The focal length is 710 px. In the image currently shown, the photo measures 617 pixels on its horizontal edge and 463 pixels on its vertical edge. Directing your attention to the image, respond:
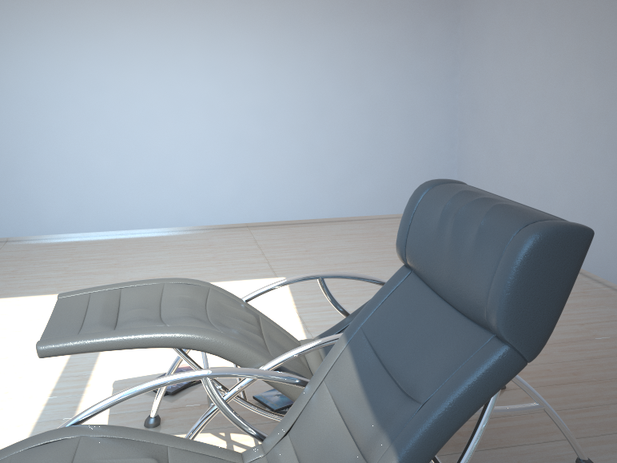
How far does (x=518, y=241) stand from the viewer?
1.60 m

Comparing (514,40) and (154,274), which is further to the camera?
(514,40)

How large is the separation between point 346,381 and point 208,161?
5285mm

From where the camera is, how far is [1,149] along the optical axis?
6721mm

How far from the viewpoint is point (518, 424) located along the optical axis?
3266mm

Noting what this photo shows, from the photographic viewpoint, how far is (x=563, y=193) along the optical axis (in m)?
5.73

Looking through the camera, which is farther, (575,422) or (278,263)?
(278,263)

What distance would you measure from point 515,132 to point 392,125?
4.80 ft

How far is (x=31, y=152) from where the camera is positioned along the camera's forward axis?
6.78 metres

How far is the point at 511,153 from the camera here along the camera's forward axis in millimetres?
6499

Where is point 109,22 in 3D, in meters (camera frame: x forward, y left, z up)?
(6.67, 1.91, 1.99)

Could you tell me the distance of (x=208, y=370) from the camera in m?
2.26

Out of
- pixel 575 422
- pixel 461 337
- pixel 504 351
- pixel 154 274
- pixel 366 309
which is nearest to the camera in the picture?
pixel 504 351

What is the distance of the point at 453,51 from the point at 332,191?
1943 mm

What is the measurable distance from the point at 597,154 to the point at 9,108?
520 cm

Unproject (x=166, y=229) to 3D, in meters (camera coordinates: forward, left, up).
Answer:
(7.21, 1.45, 0.03)

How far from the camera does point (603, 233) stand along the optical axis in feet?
17.2

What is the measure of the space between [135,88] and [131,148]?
589mm

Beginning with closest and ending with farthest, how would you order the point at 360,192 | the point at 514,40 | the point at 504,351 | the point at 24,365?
the point at 504,351 → the point at 24,365 → the point at 514,40 → the point at 360,192

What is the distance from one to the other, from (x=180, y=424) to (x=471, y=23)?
5.34m

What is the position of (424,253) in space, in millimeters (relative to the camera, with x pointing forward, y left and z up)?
(2084, -340, -65)

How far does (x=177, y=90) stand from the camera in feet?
22.8

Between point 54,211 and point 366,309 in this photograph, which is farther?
point 54,211
